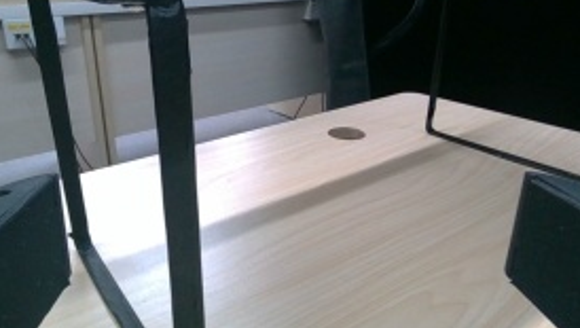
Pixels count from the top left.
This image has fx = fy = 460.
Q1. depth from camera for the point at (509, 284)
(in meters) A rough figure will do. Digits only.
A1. 0.3

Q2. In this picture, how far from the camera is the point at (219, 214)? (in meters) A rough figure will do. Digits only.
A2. 0.4

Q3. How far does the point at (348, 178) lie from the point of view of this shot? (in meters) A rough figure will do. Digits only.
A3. 0.4

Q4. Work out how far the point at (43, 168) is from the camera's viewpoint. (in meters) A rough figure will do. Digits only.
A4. 1.4

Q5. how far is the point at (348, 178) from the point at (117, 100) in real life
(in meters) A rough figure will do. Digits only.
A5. 1.2

